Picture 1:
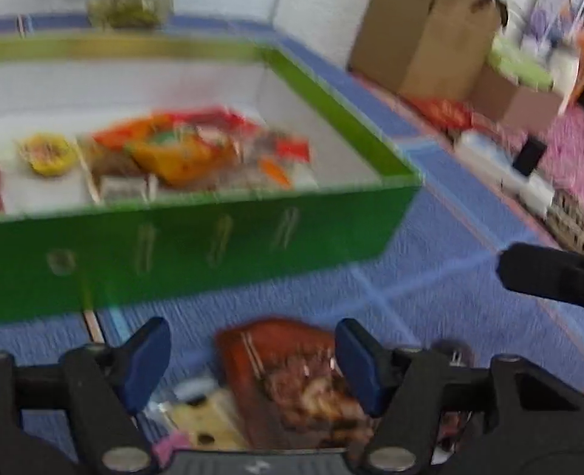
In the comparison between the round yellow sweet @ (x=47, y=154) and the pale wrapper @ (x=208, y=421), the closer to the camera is the pale wrapper.
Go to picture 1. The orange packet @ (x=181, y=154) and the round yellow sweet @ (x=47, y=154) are 3.5in apart.
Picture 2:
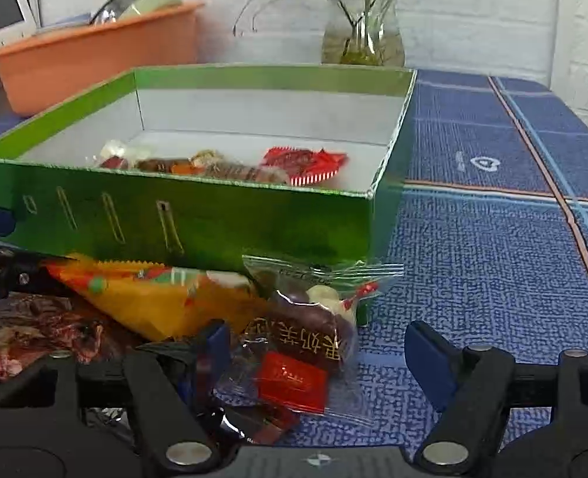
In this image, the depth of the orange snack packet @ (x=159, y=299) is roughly 6.2in.
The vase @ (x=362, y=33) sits 19.5in from the camera.
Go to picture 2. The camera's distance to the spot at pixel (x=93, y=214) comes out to 8.3in.
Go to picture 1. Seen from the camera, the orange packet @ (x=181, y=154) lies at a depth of 10.6in.
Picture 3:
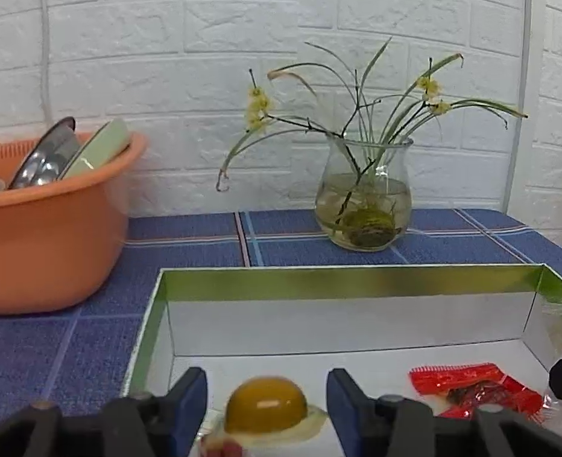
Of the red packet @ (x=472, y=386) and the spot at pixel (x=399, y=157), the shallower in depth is the red packet @ (x=472, y=386).
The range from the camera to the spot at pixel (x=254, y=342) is 11.5in.
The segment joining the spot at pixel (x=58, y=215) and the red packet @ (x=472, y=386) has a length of 12.0in.
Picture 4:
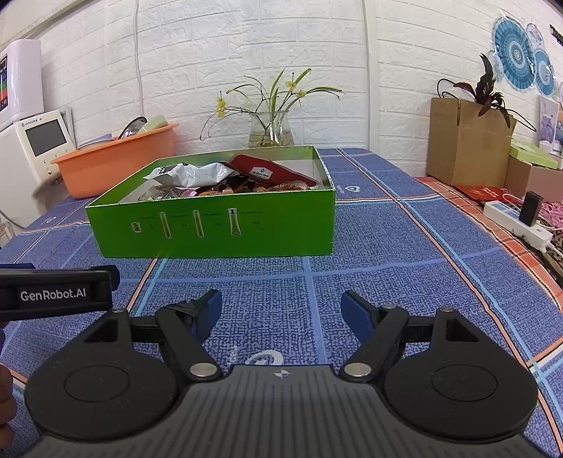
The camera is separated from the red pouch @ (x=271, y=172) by 12.6in.
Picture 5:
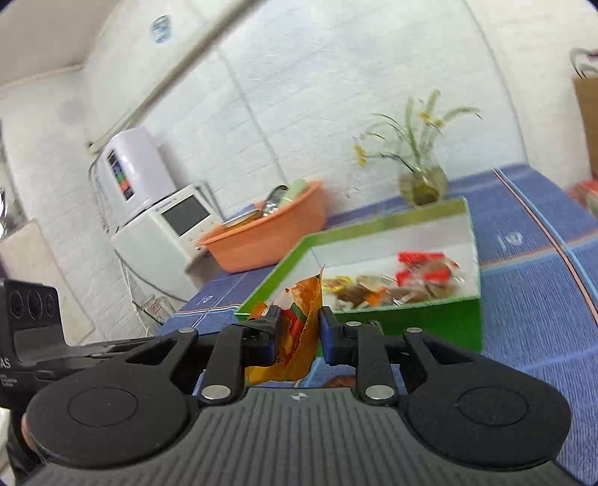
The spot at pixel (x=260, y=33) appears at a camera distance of 23.5in.
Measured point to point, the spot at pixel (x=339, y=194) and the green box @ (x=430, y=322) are 23.0in apart.
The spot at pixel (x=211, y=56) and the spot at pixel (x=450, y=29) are 26.3in apart.
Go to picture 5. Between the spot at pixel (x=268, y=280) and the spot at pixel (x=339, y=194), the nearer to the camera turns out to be the spot at pixel (x=268, y=280).
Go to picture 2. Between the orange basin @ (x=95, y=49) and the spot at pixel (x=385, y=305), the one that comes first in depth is the spot at pixel (x=385, y=305).
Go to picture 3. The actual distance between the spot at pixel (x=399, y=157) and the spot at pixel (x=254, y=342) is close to 10.9in.
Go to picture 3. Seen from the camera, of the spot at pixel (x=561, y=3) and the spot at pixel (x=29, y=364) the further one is the spot at pixel (x=561, y=3).
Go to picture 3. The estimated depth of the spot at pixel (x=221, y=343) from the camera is 11.4in.
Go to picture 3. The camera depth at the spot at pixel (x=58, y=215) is 11.8in.
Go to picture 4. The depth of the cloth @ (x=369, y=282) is 8.5in.
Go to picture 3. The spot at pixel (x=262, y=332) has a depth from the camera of 11.4in.
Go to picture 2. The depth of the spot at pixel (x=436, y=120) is 16.4in.
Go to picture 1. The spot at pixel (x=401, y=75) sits 30.7in from the camera.
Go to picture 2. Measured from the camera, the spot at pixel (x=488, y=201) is 11.0in away.
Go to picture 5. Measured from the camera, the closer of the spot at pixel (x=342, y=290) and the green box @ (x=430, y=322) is the green box @ (x=430, y=322).
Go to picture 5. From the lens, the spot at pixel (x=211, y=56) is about 26.7in away.
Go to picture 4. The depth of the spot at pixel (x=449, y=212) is 12.7in.
